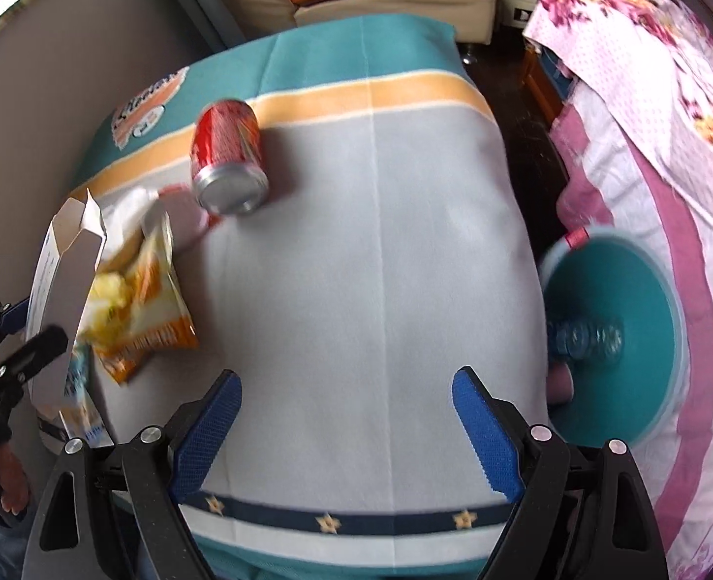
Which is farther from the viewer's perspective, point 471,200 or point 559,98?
point 559,98

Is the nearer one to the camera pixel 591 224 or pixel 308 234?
pixel 308 234

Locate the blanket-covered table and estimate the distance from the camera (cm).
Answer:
[377,271], 19.7 cm

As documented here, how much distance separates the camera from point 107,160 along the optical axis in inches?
12.00

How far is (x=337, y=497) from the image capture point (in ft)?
0.54

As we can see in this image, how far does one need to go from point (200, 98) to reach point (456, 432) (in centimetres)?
43.5

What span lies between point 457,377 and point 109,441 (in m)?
0.30

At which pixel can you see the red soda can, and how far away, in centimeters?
[227, 165], 17.4 centimeters

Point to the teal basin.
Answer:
[648, 394]

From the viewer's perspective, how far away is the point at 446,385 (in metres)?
0.17

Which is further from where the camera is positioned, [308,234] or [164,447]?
[308,234]

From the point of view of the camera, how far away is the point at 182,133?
275mm

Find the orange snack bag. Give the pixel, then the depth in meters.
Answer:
[156, 315], 0.185 meters

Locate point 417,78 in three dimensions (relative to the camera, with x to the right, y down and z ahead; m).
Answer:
(0.061, -0.205, 0.237)

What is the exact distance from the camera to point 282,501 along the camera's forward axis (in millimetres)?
167

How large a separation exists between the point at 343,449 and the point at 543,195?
0.85 m

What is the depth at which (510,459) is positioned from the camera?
6.5 cm

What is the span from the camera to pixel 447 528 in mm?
147

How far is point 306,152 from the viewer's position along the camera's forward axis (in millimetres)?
231

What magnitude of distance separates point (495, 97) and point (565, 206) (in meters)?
0.64

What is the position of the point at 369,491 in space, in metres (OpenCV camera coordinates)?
(0.009, 0.129, 0.162)
